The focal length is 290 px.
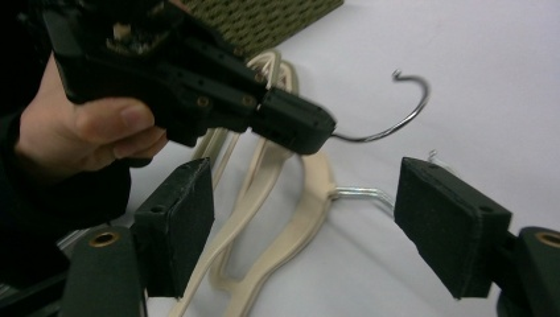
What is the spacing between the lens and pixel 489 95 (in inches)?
9.22

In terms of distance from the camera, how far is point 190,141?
14.7 centimetres

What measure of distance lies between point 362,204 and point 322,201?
2.7 centimetres

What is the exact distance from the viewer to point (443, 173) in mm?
88

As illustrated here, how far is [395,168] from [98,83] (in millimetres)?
191

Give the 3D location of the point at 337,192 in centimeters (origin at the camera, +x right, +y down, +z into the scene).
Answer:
(4.2, 2.5, 21.0)

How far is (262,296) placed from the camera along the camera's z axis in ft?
0.572

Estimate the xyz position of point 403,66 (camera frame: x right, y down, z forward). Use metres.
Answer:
(0.128, -0.094, 0.295)

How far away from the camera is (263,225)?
21.0 cm

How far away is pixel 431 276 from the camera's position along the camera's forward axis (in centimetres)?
15.7

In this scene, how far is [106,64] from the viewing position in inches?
4.72

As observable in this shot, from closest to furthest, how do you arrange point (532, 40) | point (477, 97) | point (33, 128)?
point (33, 128), point (477, 97), point (532, 40)

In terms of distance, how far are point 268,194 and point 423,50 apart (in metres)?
0.229

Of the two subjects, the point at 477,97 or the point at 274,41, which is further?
the point at 274,41

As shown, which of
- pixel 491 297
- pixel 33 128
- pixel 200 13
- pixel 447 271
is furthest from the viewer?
pixel 200 13

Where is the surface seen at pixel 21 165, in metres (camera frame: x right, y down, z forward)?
(-0.158, 0.005, 0.174)

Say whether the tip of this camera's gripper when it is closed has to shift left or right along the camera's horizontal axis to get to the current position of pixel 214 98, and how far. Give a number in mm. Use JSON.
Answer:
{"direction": "left", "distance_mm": 40}

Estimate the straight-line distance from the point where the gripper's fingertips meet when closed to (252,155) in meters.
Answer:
0.158

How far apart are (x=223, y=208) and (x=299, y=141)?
108 millimetres

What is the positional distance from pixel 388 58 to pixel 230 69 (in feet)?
0.730

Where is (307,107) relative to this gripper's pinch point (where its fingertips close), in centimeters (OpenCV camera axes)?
(0.6, -3.3, 3.8)

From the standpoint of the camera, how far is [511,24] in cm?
29.1

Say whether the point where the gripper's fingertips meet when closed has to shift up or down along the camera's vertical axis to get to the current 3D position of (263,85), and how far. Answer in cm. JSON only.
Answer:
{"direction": "up", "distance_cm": 4.6}

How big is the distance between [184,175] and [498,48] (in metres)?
0.320

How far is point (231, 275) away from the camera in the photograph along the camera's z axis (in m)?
0.190

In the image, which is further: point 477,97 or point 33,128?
point 477,97

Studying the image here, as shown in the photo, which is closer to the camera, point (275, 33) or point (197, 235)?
point (197, 235)
